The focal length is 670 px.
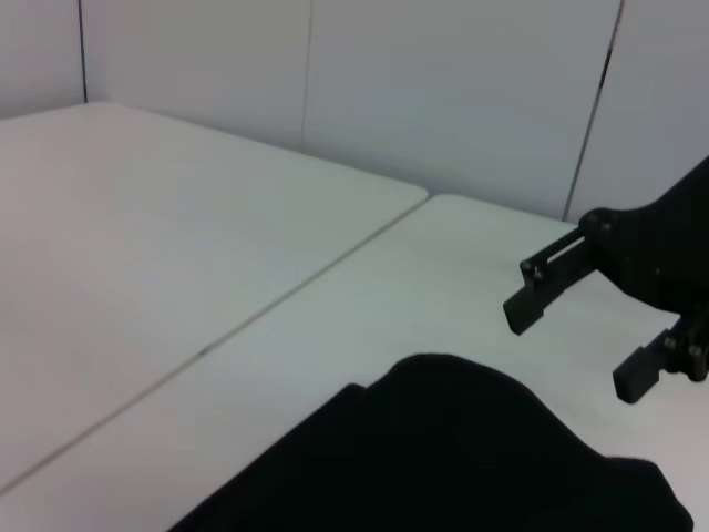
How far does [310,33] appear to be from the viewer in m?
0.90

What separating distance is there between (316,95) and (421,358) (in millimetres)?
534

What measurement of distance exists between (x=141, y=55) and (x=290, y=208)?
1.403 ft

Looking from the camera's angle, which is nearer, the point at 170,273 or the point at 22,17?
the point at 170,273

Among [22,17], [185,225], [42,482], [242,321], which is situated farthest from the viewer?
[22,17]

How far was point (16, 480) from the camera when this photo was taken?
373 millimetres

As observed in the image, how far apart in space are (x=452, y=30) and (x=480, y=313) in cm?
39.5

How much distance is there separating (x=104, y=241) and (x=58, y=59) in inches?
19.32

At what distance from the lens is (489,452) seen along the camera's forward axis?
41.9cm

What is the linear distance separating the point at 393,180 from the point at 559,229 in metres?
0.22

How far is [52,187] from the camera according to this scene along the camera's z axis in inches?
28.75

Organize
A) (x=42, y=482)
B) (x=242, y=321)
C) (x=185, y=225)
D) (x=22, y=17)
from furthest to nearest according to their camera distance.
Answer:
(x=22, y=17) → (x=185, y=225) → (x=242, y=321) → (x=42, y=482)

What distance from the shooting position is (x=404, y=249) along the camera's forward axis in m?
0.71

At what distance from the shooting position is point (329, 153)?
37.43 inches

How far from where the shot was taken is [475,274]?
2.216ft

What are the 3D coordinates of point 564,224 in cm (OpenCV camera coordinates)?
(26.3, -5.5, 82.2)

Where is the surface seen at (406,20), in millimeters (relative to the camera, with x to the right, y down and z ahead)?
(73, -309, 843)

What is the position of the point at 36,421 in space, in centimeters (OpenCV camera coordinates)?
(-18.9, 9.2, 41.4)

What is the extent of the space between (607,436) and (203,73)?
758 mm

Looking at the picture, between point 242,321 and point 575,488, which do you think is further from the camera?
point 242,321

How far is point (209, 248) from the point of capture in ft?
2.12

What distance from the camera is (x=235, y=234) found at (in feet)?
2.24

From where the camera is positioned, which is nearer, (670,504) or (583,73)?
(670,504)
